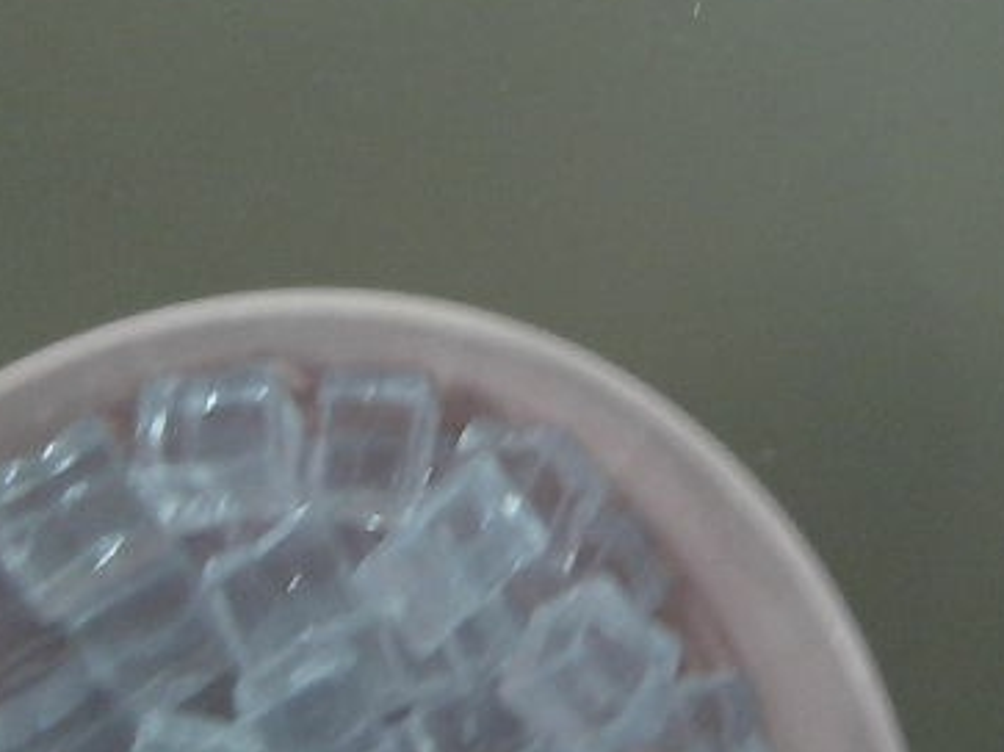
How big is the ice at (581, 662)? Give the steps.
Actual size ≈ 2.9 cm
Opposite edges: (532, 617), (654, 729)
Size in pixels = sqrt((654 - 532)^2 + (729 - 617)^2) = 166 px
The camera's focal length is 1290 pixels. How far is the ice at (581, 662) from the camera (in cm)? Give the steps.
Distance from the camera = focal length * actual size / size in pixels = 1290 * 2.9 / 166 = 22.5 cm
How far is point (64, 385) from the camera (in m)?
0.208
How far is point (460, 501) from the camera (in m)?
0.221
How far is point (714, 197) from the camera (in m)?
0.316
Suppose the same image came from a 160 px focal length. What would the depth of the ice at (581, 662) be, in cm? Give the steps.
Distance from the camera = focal length * actual size / size in pixels = 160 * 2.9 / 166 = 2.8 cm
